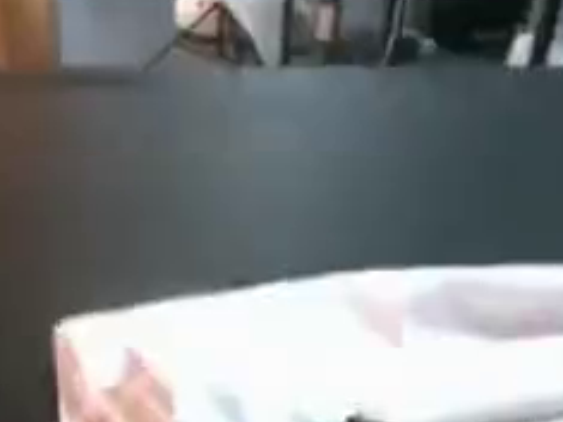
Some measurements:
(1) Judging by depth only, is the spot at pixel column 276, row 106 nearer to the viewer than the spot at pixel column 111, row 171? Answer yes or no.
Solution: No.
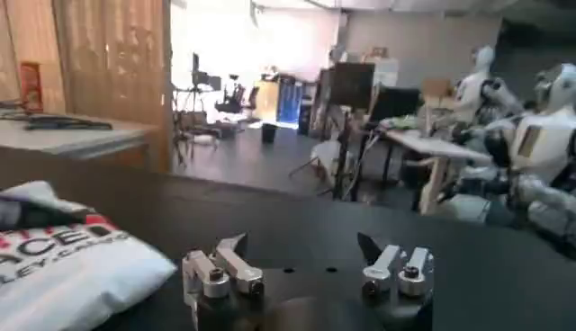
(2) Judging by depth only, is the spot at pixel column 320, row 179 nearer to the viewer than the shirt located at column 62, row 265? Answer yes or no.
Solution: No.
